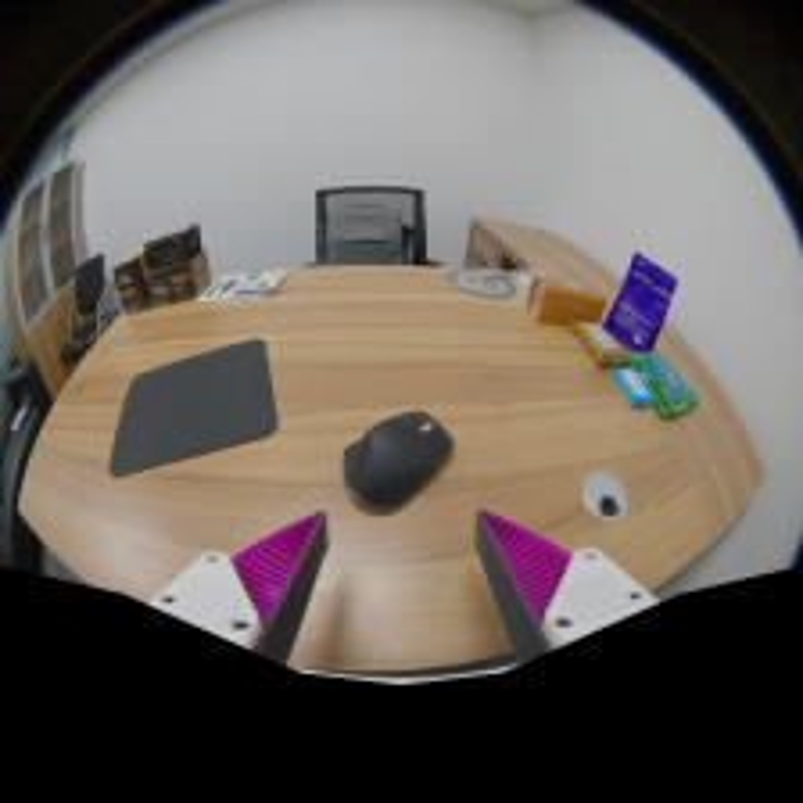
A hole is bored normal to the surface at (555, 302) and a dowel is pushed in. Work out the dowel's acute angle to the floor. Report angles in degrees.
Approx. 4°.
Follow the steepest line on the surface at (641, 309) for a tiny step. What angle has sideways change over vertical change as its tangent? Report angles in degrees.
Approx. 9°.
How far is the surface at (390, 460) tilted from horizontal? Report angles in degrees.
Approx. 29°.
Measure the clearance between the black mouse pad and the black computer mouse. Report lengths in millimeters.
Approx. 95 mm.
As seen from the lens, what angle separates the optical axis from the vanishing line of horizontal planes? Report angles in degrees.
Approx. 45°.
